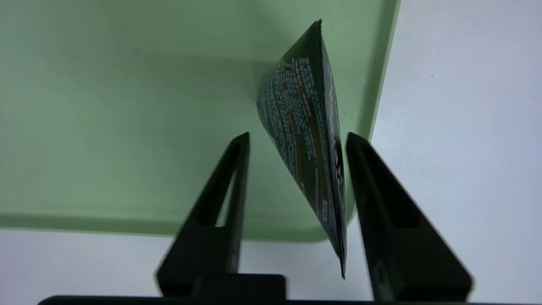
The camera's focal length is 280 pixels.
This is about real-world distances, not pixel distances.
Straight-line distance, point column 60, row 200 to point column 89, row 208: 2.3 centimetres.
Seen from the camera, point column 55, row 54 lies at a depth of 18.2 centimetres.
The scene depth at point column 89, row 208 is 22.4 centimetres.
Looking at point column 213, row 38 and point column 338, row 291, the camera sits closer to point column 213, row 38.
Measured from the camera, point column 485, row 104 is 20.4 centimetres away.
